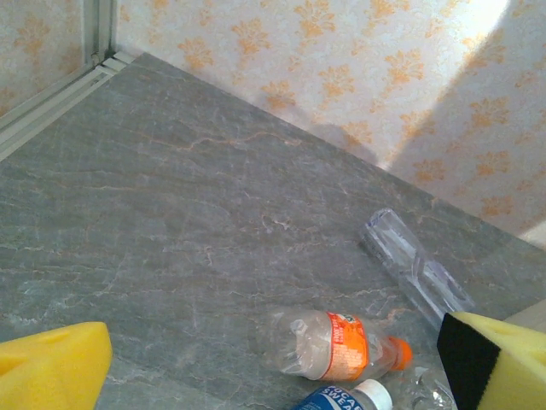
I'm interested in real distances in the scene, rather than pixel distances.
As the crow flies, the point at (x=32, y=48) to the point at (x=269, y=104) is 12.9 inches.
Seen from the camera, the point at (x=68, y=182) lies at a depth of 13.4 inches.
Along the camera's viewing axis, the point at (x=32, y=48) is 16.5 inches out.
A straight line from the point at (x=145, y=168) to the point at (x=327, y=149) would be 11.7 inches long.
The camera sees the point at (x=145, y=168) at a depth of 15.4 inches.
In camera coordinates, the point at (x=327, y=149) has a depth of 21.9 inches.
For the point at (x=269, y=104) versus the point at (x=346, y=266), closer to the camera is the point at (x=346, y=266).
